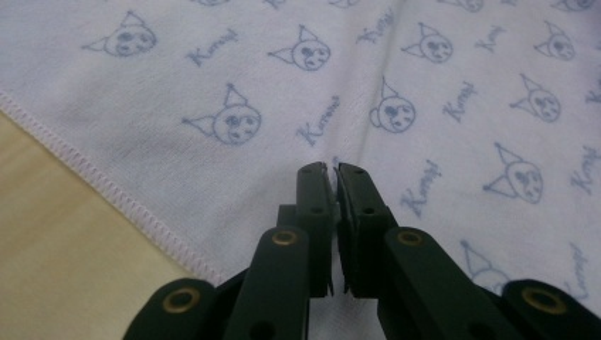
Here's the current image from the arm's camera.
<question>So how far away from us is the towel @ <213, 70> in this picture in inches?</question>
<answer>around 5.9 inches</answer>
<question>How far apart, point to point, are the towel @ <213, 70> and pixel <461, 54> in inches?</question>
<answer>around 6.3 inches</answer>
<question>If I'm looking through this camera, how far away is pixel <332, 94> in inches?</question>
<answer>around 6.3 inches</answer>
<question>Of pixel <316, 180> and pixel <462, 179>, is the latter farther from the camera?</question>
<answer>yes</answer>
<question>depth from camera for pixel <485, 204>
In inches, please.</question>
<answer>around 5.9 inches</answer>
<question>Please estimate how far pixel <369, 186> lies from pixel <462, 179>. In inches, please.</question>
<answer>around 3.5 inches</answer>
<question>Find the depth of pixel <369, 186>. In inches, please.</question>
<answer>around 3.6 inches</answer>
